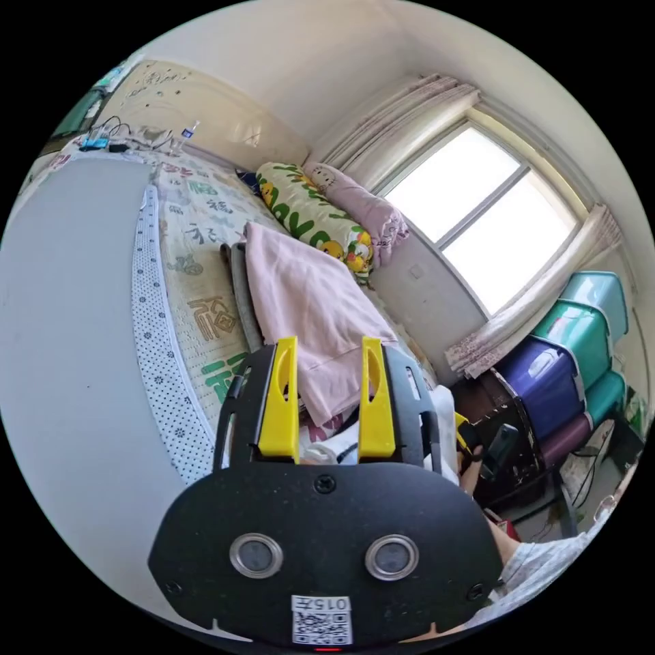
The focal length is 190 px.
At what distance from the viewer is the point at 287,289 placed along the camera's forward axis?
329 millimetres

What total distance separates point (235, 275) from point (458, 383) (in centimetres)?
148.9

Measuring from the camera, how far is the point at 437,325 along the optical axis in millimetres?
1331

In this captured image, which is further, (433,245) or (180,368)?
(433,245)

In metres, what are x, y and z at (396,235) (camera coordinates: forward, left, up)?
(1.148, -0.435, 0.663)

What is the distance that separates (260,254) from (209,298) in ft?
0.418

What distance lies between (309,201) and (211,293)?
3.003 feet

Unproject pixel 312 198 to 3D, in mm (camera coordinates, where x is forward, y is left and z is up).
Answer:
(936, 108, 776)

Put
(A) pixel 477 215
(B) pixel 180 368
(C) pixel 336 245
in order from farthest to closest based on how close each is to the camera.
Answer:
(A) pixel 477 215 → (C) pixel 336 245 → (B) pixel 180 368

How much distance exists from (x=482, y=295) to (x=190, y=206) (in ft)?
6.330

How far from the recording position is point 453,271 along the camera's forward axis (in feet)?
4.085

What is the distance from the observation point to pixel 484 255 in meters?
1.244

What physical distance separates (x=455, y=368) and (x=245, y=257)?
1.348 m

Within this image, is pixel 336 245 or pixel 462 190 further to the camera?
pixel 462 190

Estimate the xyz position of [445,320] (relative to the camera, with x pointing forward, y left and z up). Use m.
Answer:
(1.302, -0.871, 0.100)

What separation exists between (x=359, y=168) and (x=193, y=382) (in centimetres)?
187.3

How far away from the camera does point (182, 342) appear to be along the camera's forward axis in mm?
201

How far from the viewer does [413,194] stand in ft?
4.673

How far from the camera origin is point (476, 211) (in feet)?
3.855

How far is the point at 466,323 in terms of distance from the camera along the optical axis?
1233 mm

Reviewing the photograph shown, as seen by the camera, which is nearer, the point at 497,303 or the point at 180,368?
the point at 180,368

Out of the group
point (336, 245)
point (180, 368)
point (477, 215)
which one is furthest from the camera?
point (477, 215)

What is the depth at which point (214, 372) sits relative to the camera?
21.6 cm
